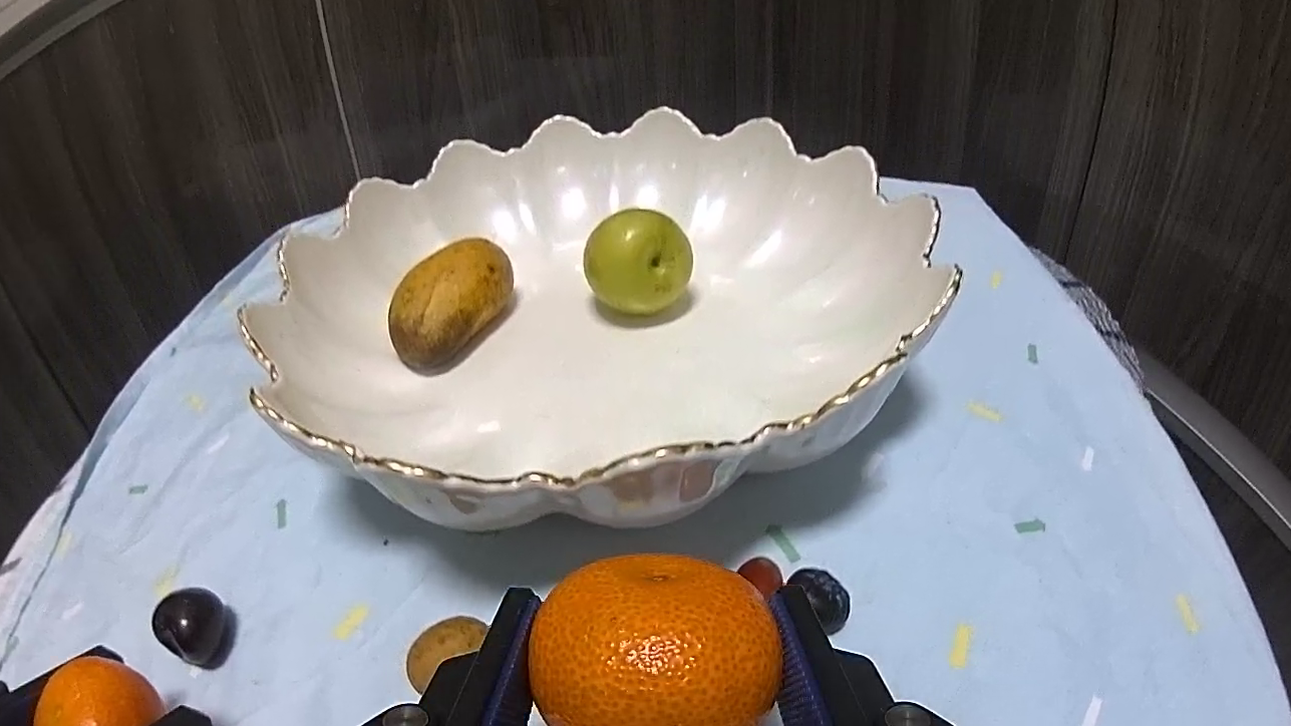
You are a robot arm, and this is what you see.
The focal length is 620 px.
The white scalloped bowl at <808, 308> is the target. Does the dark berry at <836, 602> need to go farther from the camera or closer to it to reach it? Answer with one word.
farther
To reach the green apple, does the dark berry need to go left or right, judging by the image?
left
If you use the white scalloped bowl at <808, 308> as a reference, is the tan oblong fruit at <451, 294> on the left or the right in the photo?
left
To end up at the dark berry, does the tan oblong fruit at <451, 294> have to move farther from the camera or closer to it?
closer
